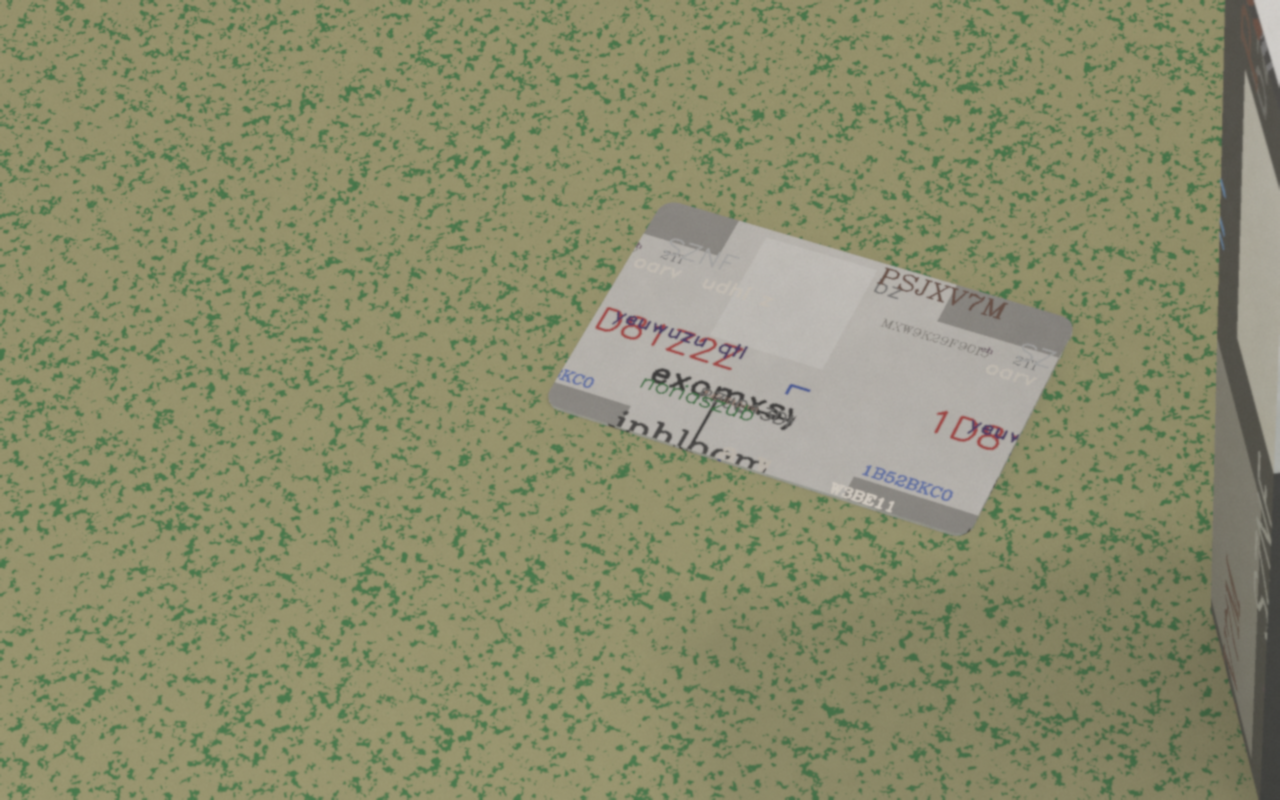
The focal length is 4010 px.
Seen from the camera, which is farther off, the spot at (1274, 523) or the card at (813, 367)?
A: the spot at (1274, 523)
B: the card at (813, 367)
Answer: B
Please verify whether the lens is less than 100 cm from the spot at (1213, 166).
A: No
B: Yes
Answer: B
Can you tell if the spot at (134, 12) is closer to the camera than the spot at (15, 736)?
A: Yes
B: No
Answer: B
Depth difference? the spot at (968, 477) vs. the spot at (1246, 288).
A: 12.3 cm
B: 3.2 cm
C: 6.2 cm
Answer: A
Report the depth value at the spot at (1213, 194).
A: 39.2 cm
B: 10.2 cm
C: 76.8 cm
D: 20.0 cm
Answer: C
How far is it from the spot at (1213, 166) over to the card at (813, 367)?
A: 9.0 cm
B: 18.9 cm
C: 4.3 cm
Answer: A
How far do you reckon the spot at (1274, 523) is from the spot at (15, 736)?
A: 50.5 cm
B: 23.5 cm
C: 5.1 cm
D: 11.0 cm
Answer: B
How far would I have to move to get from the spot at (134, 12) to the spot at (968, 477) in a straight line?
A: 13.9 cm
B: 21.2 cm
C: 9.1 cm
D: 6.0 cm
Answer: B
